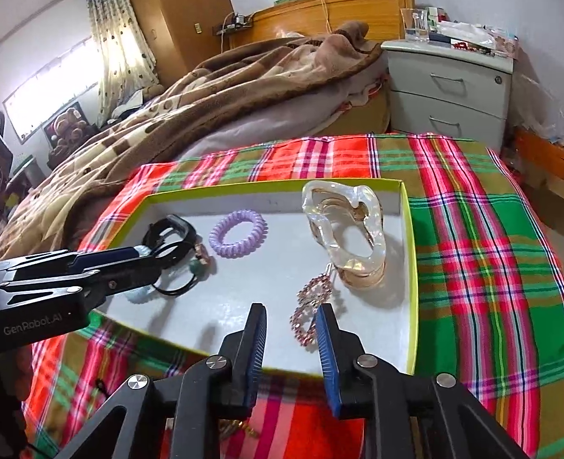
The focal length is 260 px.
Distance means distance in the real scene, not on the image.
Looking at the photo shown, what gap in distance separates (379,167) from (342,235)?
105 millimetres

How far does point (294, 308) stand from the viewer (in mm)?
170

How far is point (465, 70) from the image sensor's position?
1.544 ft

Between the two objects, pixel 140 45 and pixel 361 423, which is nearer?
pixel 361 423

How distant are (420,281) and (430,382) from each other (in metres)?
0.11

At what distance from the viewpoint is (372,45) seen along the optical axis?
27.19 inches

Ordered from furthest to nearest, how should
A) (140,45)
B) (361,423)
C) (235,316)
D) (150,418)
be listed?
(140,45) → (235,316) → (361,423) → (150,418)

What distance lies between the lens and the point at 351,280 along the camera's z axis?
15.8 centimetres

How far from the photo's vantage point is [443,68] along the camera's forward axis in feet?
1.71

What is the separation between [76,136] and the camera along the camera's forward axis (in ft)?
4.95

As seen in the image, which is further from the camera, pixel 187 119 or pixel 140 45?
pixel 140 45

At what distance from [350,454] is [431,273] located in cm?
13.0

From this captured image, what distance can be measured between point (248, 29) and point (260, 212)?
186.4 cm

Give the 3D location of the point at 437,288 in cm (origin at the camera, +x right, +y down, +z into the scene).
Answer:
(10.6, 3.9, 15.2)

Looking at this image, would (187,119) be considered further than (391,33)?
No

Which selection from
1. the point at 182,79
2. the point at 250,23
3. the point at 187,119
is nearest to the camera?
the point at 187,119

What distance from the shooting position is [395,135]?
0.29 meters

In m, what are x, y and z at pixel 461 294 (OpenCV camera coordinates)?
(0.120, 0.042, 0.141)

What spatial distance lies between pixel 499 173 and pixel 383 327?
8.94 inches

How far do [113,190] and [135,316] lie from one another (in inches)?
15.03

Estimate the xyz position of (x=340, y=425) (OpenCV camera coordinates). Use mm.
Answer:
(31, 106, 110)

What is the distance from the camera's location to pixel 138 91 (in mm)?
1890

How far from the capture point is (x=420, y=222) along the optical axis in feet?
0.65
